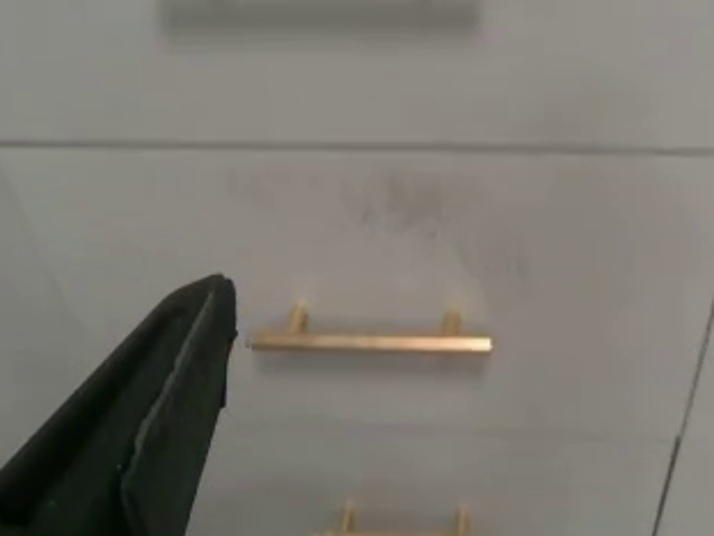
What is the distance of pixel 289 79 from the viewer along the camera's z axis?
1.270 ft

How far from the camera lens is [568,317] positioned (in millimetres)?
470

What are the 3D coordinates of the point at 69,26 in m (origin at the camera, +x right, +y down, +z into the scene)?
(-0.133, -0.113, 0.386)

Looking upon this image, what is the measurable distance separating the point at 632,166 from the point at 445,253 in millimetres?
120

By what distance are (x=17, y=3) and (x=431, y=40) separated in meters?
0.193

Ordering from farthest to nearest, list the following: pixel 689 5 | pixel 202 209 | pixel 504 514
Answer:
1. pixel 504 514
2. pixel 202 209
3. pixel 689 5

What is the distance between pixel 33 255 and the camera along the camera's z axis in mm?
494

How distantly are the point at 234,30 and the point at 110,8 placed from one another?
56 mm

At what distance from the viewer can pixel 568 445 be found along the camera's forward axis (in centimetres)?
55.9

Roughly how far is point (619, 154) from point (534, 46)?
0.249 feet

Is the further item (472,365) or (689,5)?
(472,365)

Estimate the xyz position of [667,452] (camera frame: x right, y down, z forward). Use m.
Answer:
(0.242, 0.144, 0.552)

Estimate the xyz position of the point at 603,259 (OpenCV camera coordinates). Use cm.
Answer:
(14.7, -0.5, 43.5)

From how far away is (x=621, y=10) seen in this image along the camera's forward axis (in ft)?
1.112

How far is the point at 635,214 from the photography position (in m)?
0.410

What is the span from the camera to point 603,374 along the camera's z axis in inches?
19.70

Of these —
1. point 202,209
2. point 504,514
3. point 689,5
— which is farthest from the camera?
point 504,514

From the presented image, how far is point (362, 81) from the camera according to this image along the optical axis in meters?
0.382

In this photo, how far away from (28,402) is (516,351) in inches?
14.68

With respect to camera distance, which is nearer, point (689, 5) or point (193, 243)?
point (689, 5)

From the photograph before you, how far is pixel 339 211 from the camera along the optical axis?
43.8cm

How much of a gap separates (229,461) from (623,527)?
346 millimetres
